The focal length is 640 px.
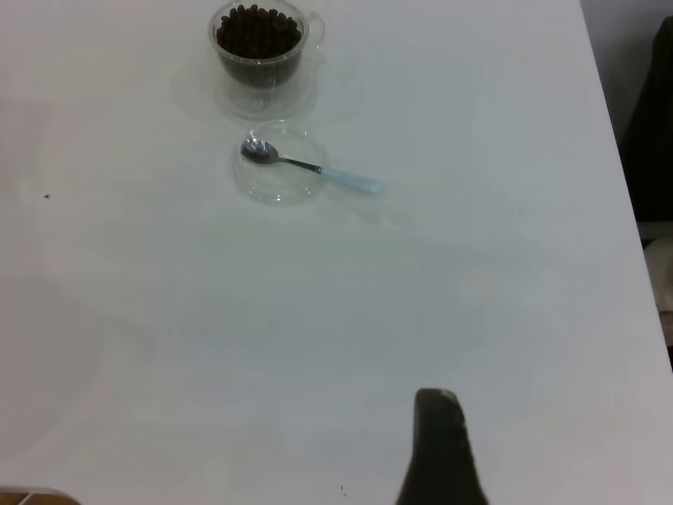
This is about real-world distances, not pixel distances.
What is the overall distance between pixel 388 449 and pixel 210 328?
0.161 metres

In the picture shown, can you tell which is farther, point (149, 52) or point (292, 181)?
point (149, 52)

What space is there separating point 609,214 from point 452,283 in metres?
0.159

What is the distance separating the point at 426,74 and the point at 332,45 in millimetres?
100

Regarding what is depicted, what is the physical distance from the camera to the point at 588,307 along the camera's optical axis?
514 millimetres

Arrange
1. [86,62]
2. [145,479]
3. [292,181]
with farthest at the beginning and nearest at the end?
[86,62] → [292,181] → [145,479]

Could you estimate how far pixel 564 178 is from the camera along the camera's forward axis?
580 mm

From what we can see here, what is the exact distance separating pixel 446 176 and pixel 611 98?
2.052 ft

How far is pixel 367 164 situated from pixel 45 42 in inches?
13.76

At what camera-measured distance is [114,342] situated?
487mm

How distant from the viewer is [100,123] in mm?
594

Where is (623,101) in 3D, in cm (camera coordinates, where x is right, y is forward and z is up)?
(47.9, 105.8, 25.8)

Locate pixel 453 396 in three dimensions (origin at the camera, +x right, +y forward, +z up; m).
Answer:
(0.091, 0.474, -0.102)

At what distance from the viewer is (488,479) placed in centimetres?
44.5

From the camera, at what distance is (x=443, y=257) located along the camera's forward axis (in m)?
0.534

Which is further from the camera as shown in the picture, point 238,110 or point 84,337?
point 238,110

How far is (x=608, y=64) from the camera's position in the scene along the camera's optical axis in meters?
1.006

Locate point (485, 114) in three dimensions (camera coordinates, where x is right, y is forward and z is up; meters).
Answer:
(0.148, 0.616, 0.139)

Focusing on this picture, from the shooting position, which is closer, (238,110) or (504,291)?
(504,291)

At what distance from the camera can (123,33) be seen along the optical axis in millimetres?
656

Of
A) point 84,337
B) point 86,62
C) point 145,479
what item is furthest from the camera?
point 86,62

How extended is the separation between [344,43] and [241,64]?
0.490 ft

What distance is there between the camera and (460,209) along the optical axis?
559 millimetres
